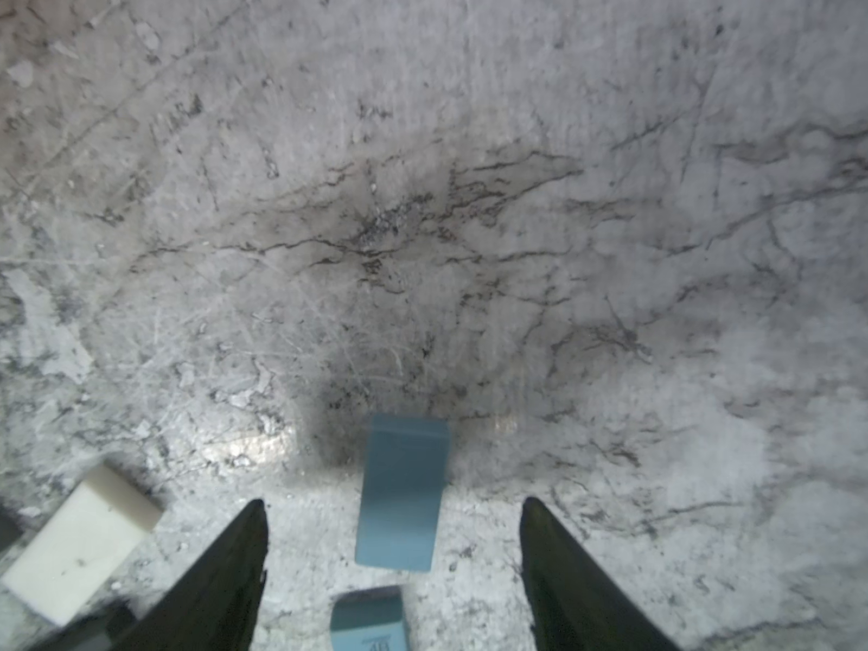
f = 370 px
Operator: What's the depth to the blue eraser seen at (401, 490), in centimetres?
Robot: 11.1 centimetres
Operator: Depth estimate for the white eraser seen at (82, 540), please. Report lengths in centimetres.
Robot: 11.3 centimetres
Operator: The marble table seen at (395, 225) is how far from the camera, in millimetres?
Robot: 109 millimetres
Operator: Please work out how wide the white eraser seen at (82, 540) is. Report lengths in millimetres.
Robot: 24 millimetres
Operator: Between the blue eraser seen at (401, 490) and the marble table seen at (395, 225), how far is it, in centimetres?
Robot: 7.5 centimetres
